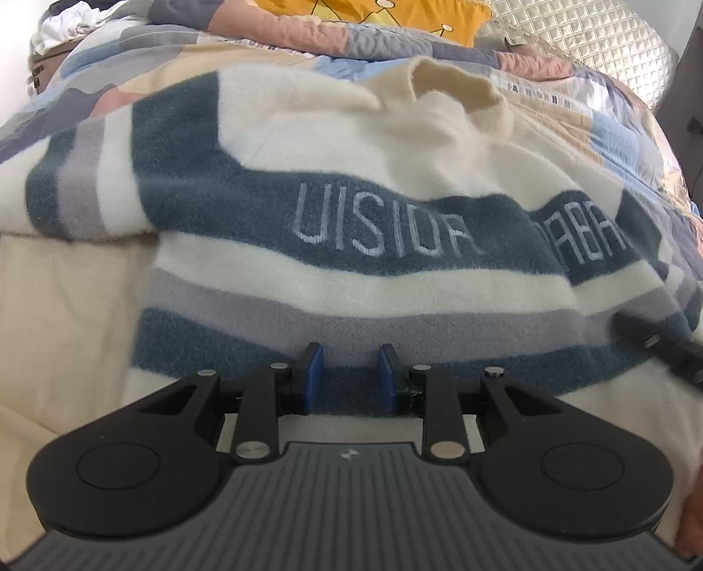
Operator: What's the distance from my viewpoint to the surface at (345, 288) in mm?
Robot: 184 millimetres
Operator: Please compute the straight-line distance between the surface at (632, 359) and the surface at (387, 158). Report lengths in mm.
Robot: 267 millimetres
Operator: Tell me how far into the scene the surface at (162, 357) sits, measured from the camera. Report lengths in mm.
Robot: 140 millimetres
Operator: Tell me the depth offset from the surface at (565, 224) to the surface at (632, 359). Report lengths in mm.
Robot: -73 millimetres
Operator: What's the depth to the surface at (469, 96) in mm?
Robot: 320 millimetres
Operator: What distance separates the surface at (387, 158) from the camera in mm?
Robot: 284 millimetres
